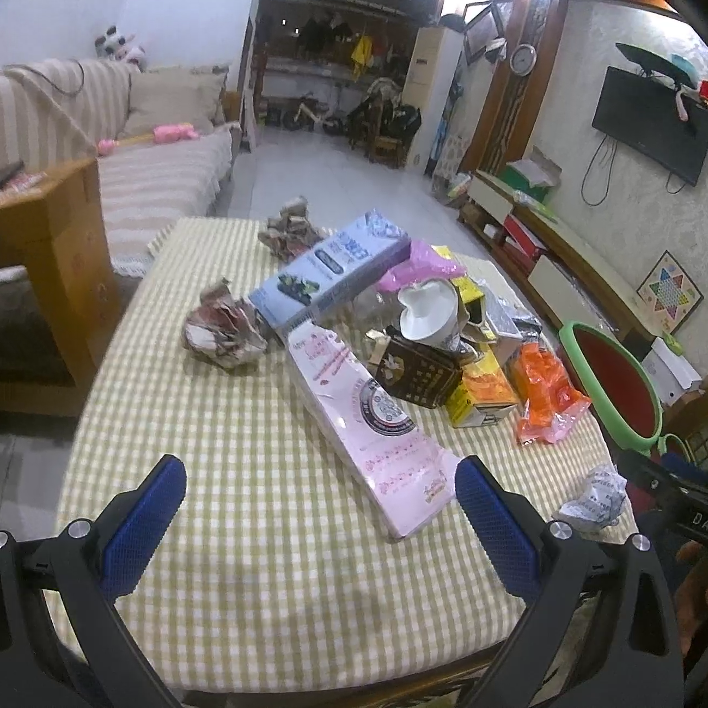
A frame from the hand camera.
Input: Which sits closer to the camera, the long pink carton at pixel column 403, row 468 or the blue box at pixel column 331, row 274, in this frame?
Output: Closer: the long pink carton
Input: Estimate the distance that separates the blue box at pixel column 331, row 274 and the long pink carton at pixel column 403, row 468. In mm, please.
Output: Close to 169 mm.
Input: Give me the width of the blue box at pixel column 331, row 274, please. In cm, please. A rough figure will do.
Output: I'd estimate 6 cm.
